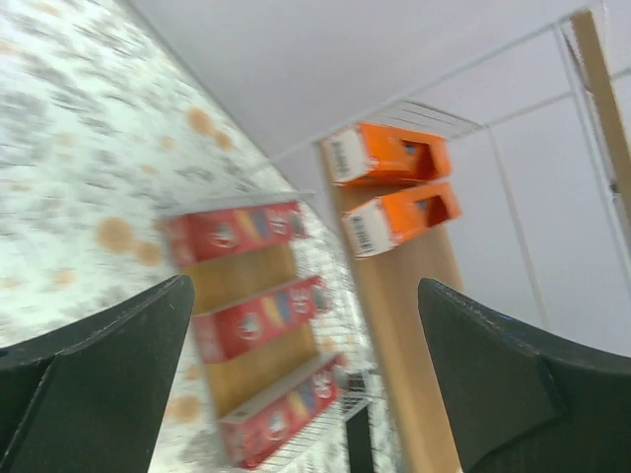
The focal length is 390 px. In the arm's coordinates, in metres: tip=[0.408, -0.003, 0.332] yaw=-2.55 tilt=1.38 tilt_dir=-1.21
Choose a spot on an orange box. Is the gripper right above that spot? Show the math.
Orange box: at (390, 219)
Where the gripper would land: (42, 347)
Offset right in the picture ≈ 0.109 m
Offset up in the picture ≈ 0.074 m
Picture right, in the arm's axes = (cos(yaw), sin(yaw)) = (cos(-2.55), sin(-2.55)) = (-0.830, -0.558)
Picture up, in the arm's axes = (-sin(yaw), cos(yaw)) = (0.558, -0.830)
Move = offset right × picture right + offset up × picture up = 0.109 × (-0.830, -0.558) + 0.074 × (0.558, -0.830) = (-0.049, -0.122) m
Goal = tip + move = (0.408, -0.003) + (-0.049, -0.122) = (0.359, -0.125) m
Distance to move = √((-0.049)² + (-0.122)²) = 0.131 m
Lined up (within 0.02 m)? 0.131 ≥ 0.02, so no
